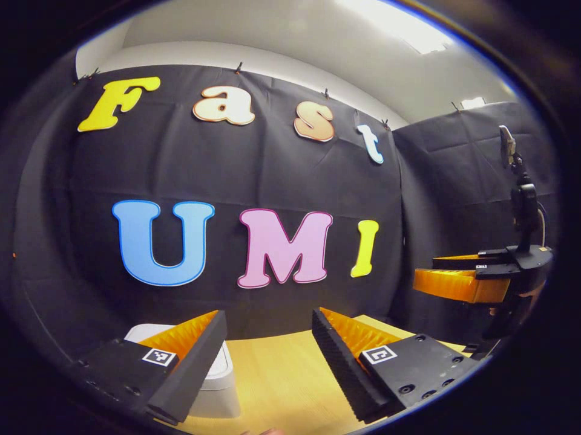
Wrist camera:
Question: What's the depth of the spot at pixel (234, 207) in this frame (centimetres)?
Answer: ~60.6 centimetres

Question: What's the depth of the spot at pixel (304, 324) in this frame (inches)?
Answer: ~29.0 inches

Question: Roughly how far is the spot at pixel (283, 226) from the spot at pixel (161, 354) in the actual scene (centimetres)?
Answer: ~62.5 centimetres

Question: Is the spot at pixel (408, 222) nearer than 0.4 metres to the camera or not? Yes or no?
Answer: no

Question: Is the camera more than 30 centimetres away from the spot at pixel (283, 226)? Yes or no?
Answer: yes

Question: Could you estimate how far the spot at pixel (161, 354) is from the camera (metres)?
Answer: ~0.052 metres

